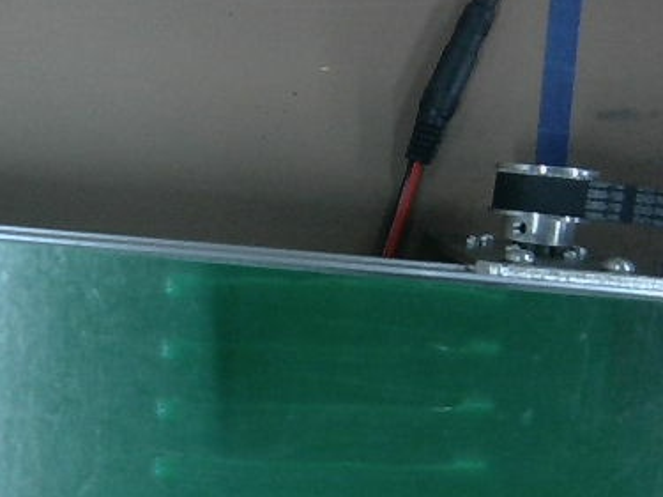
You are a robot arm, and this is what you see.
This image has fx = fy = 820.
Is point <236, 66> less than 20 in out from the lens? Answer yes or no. Yes
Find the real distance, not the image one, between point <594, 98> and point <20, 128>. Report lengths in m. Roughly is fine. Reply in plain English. The distance separating point <594, 98> and point <20, 128> is roughly 0.18 m.
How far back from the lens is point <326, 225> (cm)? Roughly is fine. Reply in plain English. The distance from the camera to point <326, 225> is 26 cm.
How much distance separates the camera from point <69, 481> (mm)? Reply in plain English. In this image, the depth of point <69, 481> is roughly 199 mm.
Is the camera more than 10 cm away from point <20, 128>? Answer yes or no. Yes
